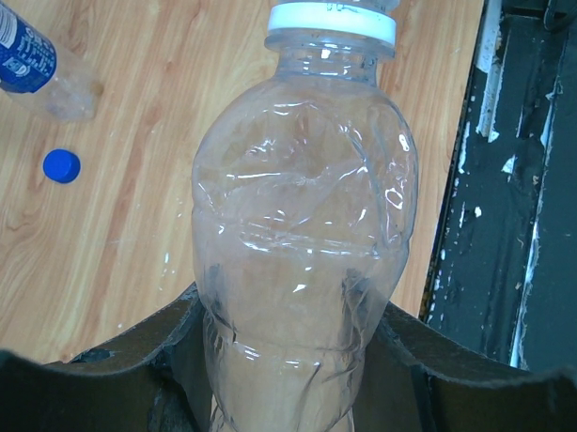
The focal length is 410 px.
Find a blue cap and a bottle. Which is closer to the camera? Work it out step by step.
Blue cap: pixel (61, 162), depth: about 36.1 cm
Bottle: pixel (305, 178), depth: about 8.8 cm
Compare the depths: 8.8 < 36.1
Closer: bottle
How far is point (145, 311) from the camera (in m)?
0.344
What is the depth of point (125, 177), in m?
0.364
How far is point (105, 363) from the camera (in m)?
0.067
